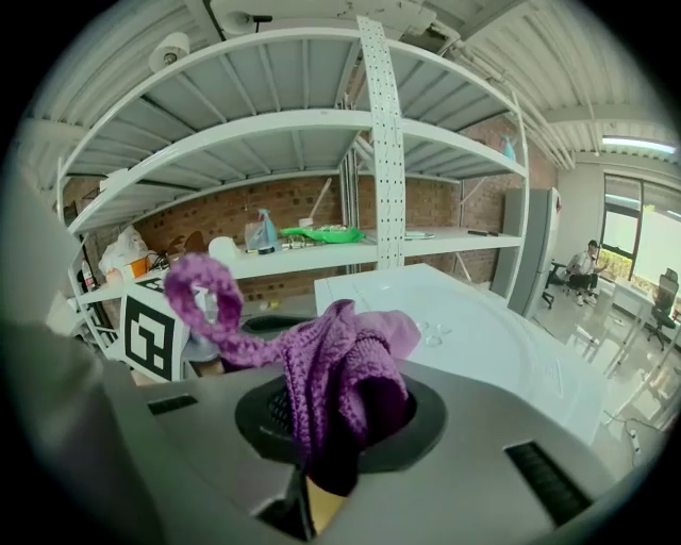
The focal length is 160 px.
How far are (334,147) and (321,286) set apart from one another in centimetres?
64.9

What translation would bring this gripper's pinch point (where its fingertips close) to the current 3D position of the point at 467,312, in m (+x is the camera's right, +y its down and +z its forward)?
(0.194, 0.004, 0.096)

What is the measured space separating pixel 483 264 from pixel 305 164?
82.59 inches

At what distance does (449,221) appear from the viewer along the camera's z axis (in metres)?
1.280

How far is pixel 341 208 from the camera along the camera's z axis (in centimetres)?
102.6

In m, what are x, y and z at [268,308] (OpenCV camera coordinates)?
(-0.494, 0.226, 1.002)

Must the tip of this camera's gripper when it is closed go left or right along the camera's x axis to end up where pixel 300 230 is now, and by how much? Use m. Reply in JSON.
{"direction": "left", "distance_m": 0.134}

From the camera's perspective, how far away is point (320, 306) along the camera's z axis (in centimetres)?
26.6

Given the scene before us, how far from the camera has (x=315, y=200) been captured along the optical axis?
3.369ft

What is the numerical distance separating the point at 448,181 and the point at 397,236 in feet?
3.418

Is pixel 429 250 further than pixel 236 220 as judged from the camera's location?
No

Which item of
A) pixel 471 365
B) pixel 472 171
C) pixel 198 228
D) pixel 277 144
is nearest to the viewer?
pixel 471 365

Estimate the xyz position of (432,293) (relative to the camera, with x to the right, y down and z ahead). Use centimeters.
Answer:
(16.2, 3.4, 26.8)

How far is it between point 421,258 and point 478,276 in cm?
95.9

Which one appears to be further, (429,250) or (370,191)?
(370,191)

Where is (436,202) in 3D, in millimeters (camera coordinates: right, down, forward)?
(806, -615, 1199)

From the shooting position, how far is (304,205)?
1.026m

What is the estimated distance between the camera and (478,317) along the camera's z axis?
187 mm

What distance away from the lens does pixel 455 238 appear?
1.887 ft

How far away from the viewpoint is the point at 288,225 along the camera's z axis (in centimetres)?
105.2

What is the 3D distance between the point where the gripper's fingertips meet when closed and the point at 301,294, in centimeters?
119.4

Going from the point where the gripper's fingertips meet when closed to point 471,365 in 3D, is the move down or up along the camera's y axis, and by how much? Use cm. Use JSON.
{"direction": "down", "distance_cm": 4.0}

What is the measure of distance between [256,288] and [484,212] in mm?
2307

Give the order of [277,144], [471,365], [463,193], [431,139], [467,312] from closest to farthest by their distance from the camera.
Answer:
[471,365] → [467,312] → [431,139] → [277,144] → [463,193]

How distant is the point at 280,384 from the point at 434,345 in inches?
6.57

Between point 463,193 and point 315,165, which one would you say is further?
point 463,193

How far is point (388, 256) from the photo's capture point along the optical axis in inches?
20.98
